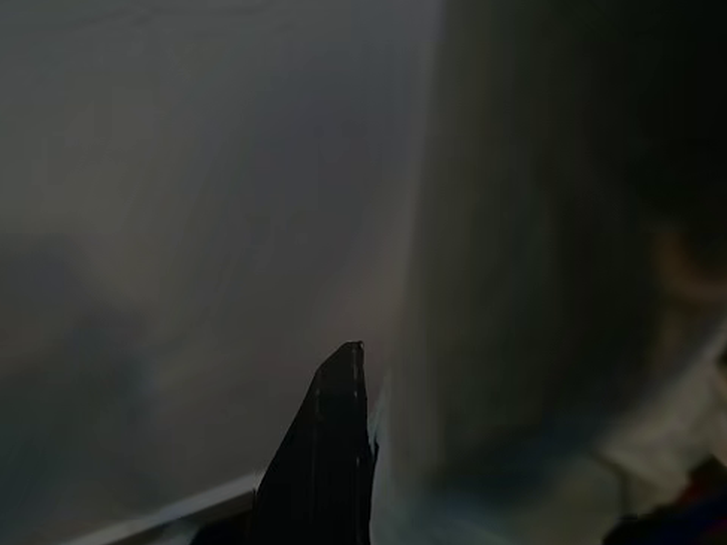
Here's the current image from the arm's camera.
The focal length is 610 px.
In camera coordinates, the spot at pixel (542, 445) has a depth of 2 in.
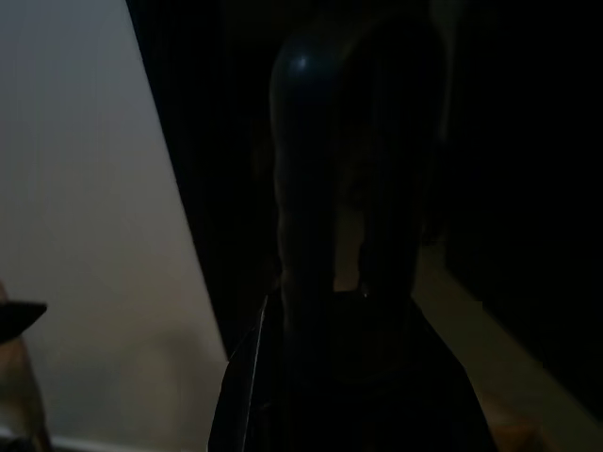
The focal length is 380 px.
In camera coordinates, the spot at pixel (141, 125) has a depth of 18 in.
